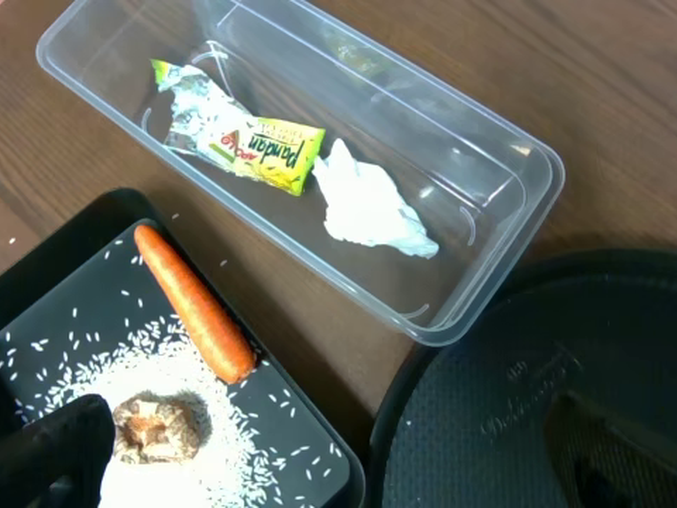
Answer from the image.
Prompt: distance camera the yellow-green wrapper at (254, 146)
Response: about 34 centimetres

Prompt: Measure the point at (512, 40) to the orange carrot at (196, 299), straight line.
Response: about 33 centimetres

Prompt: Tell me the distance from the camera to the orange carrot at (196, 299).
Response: about 31 centimetres

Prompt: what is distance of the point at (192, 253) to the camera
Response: about 35 centimetres

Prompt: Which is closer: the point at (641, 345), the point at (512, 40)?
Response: the point at (641, 345)

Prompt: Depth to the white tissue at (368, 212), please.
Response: about 31 centimetres

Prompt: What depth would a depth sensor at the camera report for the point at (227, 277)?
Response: about 34 centimetres

